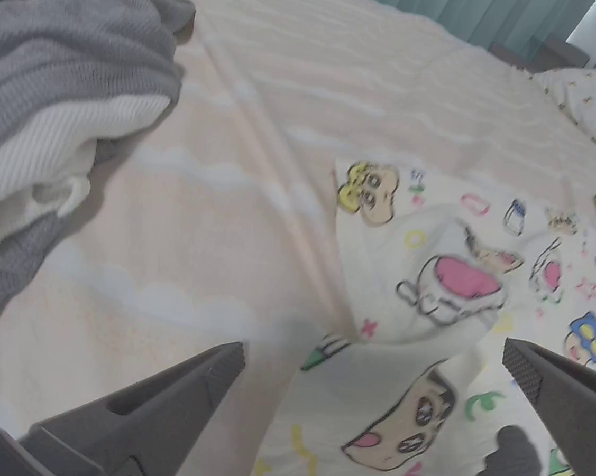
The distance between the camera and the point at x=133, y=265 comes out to twelve centimetres.
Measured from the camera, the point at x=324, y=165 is seventeen centimetres away.
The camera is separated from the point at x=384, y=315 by eleven centimetres.
